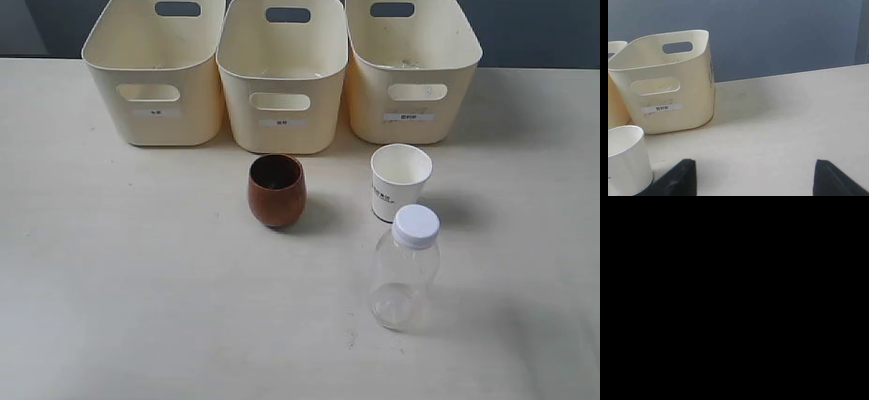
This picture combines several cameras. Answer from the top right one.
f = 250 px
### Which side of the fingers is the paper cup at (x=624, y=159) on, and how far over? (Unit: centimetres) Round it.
17 centimetres left

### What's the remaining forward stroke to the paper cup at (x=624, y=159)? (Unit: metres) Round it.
0.18 metres

